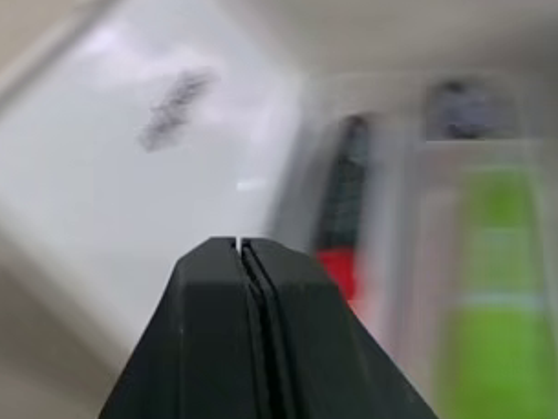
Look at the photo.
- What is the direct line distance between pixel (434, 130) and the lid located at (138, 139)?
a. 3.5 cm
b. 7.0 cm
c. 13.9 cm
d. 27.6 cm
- c.
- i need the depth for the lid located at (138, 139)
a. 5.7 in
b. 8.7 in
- b.
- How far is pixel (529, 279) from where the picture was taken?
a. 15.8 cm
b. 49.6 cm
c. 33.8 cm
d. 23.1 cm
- d.
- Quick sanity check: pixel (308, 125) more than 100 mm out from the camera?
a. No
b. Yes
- b.
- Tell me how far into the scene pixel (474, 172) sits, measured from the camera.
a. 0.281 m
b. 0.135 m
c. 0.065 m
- a.
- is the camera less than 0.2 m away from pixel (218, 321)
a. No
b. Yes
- b.
